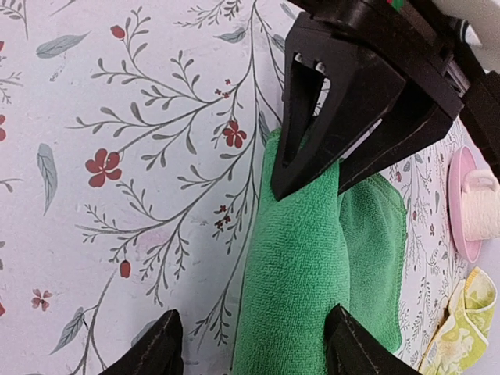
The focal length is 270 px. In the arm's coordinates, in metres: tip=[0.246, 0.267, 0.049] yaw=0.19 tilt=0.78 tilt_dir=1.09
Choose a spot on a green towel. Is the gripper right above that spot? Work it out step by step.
Green towel: pixel (302, 271)
Going straight down, the gripper lands at: (247, 318)
Offset right in the picture ~ 0.018 m
Offset up in the picture ~ 0.020 m
Picture right, in the arm's axes = (cos(yaw), sin(yaw)) = (cos(0.19), sin(0.19)) = (0.982, 0.189)
Picture up, in the arm's axes = (-sin(yaw), cos(yaw)) = (-0.189, 0.982)
Move = offset right * picture right + offset up * picture up = 0.018 * (0.982, 0.189) + 0.020 * (-0.189, 0.982) = (0.014, 0.023) m
New position = tip + move = (0.246, 0.267) + (0.014, 0.023) = (0.260, 0.290) m
Length of the move = sqrt(0.014**2 + 0.023**2) = 0.027 m
Lined up (within 0.02 m)? 0.027 >= 0.02, so no
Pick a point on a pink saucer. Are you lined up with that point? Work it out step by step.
Pink saucer: pixel (466, 250)
Going straight down, the gripper lands at: (247, 318)
Offset right in the picture ~ 0.372 m
Offset up in the picture ~ -0.019 m (measured parallel to the ground, though from here the point appears above the landing spot)
Picture right, in the arm's axes = (cos(yaw), sin(yaw)) = (cos(0.19), sin(0.19)) = (0.982, 0.189)
Picture up, in the arm's axes = (-sin(yaw), cos(yaw)) = (-0.189, 0.982)
Move = offset right * picture right + offset up * picture up = 0.372 * (0.982, 0.189) + (-0.019) * (-0.189, 0.982) = (0.369, 0.052) m
New position = tip + move = (0.246, 0.267) + (0.369, 0.052) = (0.615, 0.319) m
Length of the move = sqrt(0.369**2 + 0.052**2) = 0.373 m
Lined up (within 0.02 m)? 0.373 >= 0.02, so no
